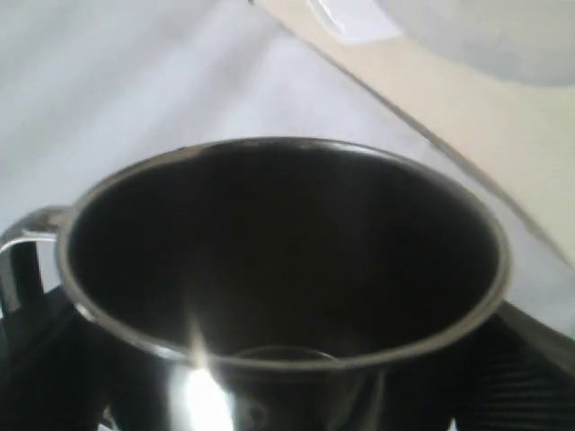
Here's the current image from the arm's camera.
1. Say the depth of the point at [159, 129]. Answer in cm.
Its depth is about 56.9 centimetres.
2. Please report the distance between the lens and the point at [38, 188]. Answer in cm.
Somewhere near 55.8 centimetres.
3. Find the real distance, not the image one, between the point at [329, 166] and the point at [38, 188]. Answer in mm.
That's roughly 534 millimetres.
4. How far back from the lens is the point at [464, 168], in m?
Maybe 0.518 metres.
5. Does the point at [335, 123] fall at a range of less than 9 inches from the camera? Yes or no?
no
